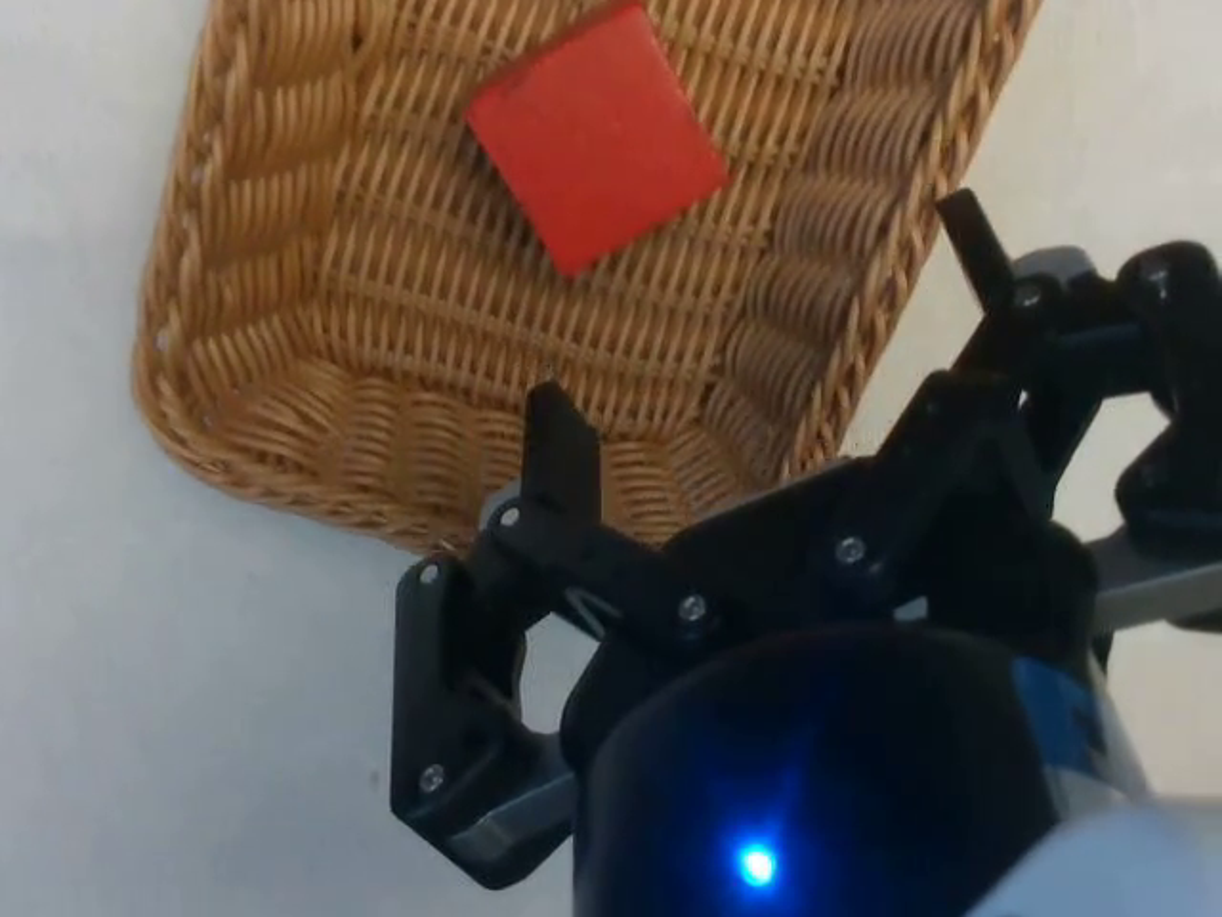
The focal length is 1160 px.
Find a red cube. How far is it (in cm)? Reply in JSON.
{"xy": [587, 125], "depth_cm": 29.1}
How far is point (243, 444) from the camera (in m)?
0.33
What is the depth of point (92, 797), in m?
0.46
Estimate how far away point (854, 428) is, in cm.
39.7
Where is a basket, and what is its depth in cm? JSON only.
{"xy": [354, 310], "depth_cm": 36.2}
